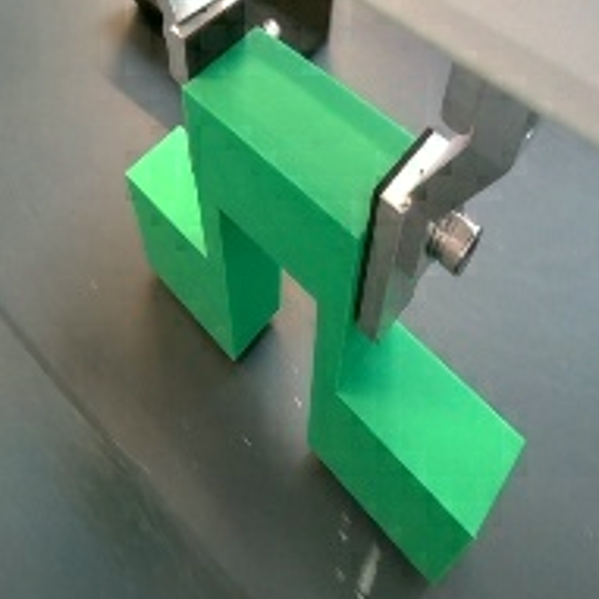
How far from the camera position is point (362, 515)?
0.634 feet

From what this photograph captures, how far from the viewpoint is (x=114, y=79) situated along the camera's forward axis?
298 millimetres

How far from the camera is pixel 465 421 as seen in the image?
0.157 m

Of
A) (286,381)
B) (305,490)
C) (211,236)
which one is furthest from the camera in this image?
(286,381)

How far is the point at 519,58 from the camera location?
0.069 metres

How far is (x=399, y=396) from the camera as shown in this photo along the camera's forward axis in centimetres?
16.1

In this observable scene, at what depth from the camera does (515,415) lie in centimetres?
21.7

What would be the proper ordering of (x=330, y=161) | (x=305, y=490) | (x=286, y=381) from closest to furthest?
(x=330, y=161) → (x=305, y=490) → (x=286, y=381)

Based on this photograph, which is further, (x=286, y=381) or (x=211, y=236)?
(x=286, y=381)

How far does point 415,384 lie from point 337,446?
0.035 metres

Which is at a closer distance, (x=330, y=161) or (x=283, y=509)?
(x=330, y=161)

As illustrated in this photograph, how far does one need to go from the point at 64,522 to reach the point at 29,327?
97 mm

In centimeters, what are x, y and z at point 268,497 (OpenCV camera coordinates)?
(-1.3, 6.0, 19.4)

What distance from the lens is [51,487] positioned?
0.513ft

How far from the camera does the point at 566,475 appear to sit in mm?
206

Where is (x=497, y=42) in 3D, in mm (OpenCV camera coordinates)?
(27, -27, 70)

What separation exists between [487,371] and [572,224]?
91mm

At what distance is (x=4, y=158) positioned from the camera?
0.264 metres

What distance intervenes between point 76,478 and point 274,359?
0.091 meters

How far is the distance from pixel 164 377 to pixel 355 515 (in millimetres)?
93

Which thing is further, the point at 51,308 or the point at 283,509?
the point at 51,308

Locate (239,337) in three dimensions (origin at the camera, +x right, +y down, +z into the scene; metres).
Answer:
(-0.026, 0.012, 0.209)

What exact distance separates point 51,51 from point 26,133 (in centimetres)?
5.8
